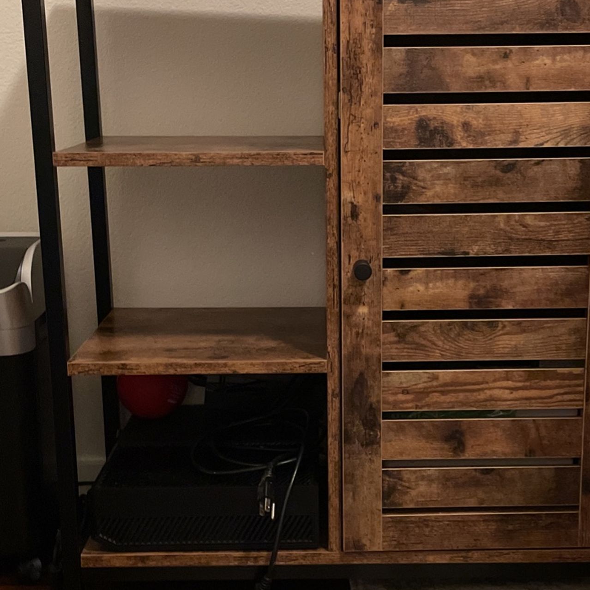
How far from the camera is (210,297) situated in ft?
7.08

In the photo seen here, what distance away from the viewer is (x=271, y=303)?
216 cm

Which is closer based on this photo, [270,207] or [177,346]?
[177,346]

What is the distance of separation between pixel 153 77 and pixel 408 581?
1112 millimetres

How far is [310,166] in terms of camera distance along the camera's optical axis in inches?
82.2

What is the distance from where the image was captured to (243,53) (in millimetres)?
2053

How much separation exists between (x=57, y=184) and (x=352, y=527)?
766 millimetres

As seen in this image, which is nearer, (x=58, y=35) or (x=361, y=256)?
(x=361, y=256)

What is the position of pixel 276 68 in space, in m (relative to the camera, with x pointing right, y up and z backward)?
(-0.04, 0.46, -2.06)

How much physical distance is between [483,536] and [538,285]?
0.45 m

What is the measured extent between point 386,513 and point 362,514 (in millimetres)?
42

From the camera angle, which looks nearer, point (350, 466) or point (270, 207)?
point (350, 466)

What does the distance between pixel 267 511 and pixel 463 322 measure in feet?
1.50

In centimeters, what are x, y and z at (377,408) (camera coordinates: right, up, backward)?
(14, -19, -169)

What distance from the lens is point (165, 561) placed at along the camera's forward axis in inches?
68.9

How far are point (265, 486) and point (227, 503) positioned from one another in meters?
0.08

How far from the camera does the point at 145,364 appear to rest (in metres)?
1.68

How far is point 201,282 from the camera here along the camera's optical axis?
7.06 ft

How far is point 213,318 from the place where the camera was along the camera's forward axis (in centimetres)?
200

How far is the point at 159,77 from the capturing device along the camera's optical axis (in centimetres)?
207

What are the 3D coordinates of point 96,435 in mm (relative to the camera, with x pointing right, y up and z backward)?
(-437, -310, -2245)
